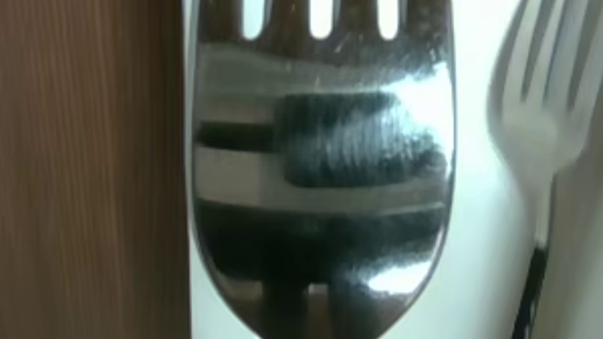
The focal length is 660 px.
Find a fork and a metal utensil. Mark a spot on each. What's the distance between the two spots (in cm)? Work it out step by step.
Fork: at (561, 45), depth: about 16.6 cm
Metal utensil: at (323, 111), depth: about 7.4 cm
Difference in the image plane: about 7.4 cm
Depth difference = 16.6 - 7.4 = 9.2 cm
Straight-line distance = sqrt(difference in the image plane^2 + depth difference^2) = sqrt(7.4^2 + 9.2^2) = 11.8 cm
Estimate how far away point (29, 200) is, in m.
0.24
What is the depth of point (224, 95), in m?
0.07
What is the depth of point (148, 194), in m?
0.23
